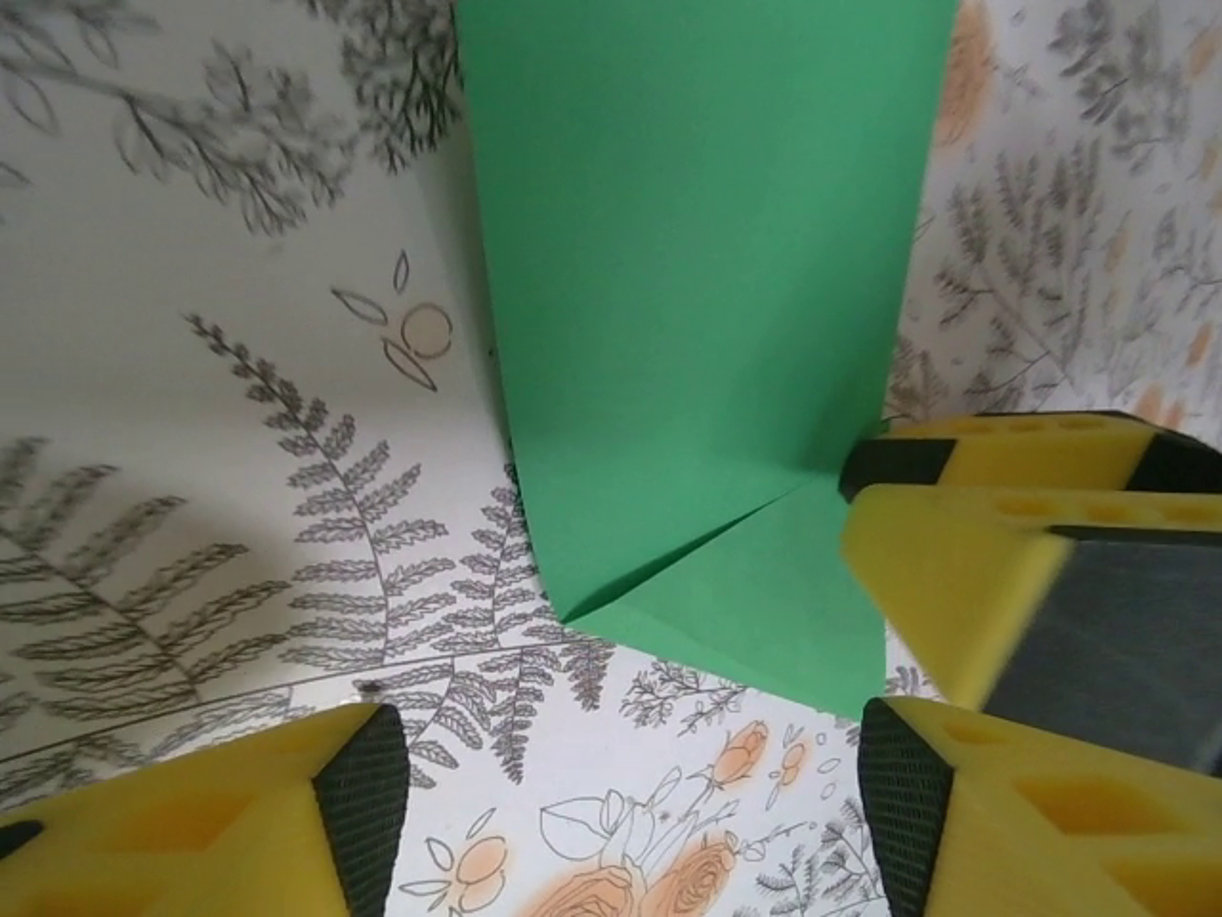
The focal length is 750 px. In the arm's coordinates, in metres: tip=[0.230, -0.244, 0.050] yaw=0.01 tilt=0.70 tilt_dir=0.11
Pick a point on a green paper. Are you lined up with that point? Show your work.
Green paper: pixel (701, 167)
Where the gripper would land if lowered vertically: (483, 608)
Offset right in the image ≈ 0.044 m
Offset up in the image ≈ 0.066 m
Image right, in the arm's axes = (cos(yaw), sin(yaw)) = (cos(0.01), sin(0.01)) = (1.000, 0.010)
Image up, in the arm's axes = (-sin(yaw), cos(yaw)) = (-0.010, 1.000)
Move = offset right * image right + offset up * image up = 0.044 * (1.000, 0.010) + 0.066 * (-0.010, 1.000) = (0.043, 0.066) m
Goal = tip + move = (0.230, -0.244) + (0.043, 0.066) = (0.273, -0.178) m
Length of the move = sqrt(0.043^2 + 0.066^2) = 0.079 m
Lined up (within 0.02 m)? 0.079 >= 0.02, so no
